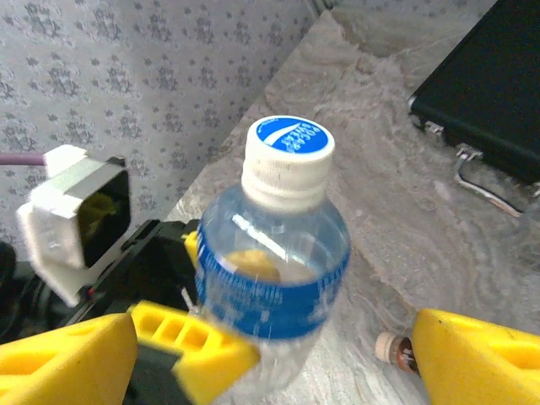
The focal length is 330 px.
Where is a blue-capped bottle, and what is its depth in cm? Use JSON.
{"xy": [274, 244], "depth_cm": 12.6}
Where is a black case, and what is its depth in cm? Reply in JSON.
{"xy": [481, 96], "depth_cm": 39.1}
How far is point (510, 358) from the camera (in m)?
0.071
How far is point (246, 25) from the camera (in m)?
0.670
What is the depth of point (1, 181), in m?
0.539
